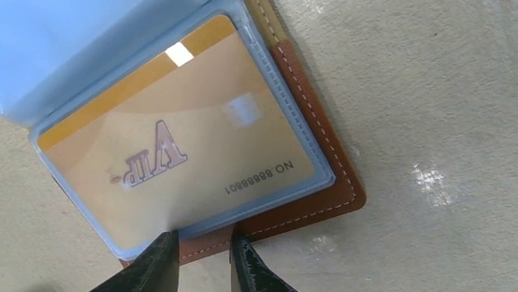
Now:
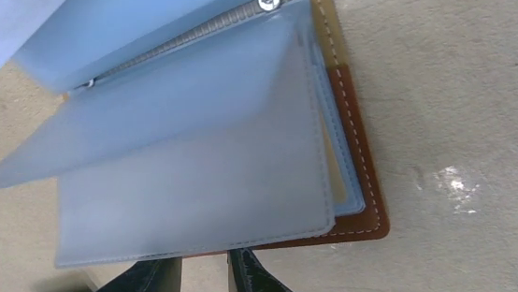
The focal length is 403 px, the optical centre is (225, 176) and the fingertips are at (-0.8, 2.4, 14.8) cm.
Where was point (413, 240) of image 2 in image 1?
[364, 218]
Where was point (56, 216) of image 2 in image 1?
[17, 229]
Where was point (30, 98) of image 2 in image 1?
out of view
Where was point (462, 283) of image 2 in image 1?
[415, 257]
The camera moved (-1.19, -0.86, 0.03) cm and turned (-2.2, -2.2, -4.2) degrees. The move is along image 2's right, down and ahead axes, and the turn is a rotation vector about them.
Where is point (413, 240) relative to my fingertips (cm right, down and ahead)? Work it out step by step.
Same point in image 1: (364, 218)
Lens distortion: small
Corrected for the turn = (364, 218) rotated by (2.2, 2.2, 4.2) degrees = (378, 214)
Parallax in x = 378 - 413 = -35 px
Pixels from centre = 378 - 225 = 153 px
Depth = (focal length * move right - pixels from centre * move ahead) / parallax = (403 * (-1.19) - 153 * 0.03) / (-35) = (-479.57 - 4.59) / (-35) = -484.16 / (-35) = 13.8 cm
Right of the camera = (x - centre x) * depth / focal length = (413 - 225) * 13.8 / 403 = 6.4 cm
Down from the camera = (y - centre y) * depth / focal length = (240 - 176) * 13.8 / 403 = 2.2 cm
From the fingertips = (right, down, depth) - fingertips = (6.4, 2.2, 13.8) - (-0.8, 2.4, 14.8) = (7.2, -0.2, -1.0) cm
Would closing now pinch that exact spot? no
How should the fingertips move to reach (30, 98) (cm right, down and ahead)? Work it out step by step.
Same point in image 1: out of view, so can't triangulate
Estimated depth ~ 16.6 cm
Right of the camera = (x - centre x) * depth / focal length = (30 - 225) * 16.6 / 403 = -8.0 cm
Down from the camera = (y - centre y) * depth / focal length = (98 - 176) * 16.6 / 403 = -3.2 cm
From the fingertips = (right, down, depth) - fingertips = (-8.0, -3.2, 16.6) - (-0.8, 2.4, 14.8) = (-7.2, -5.6, 1.8) cm
Would closing now pinch that exact spot? no
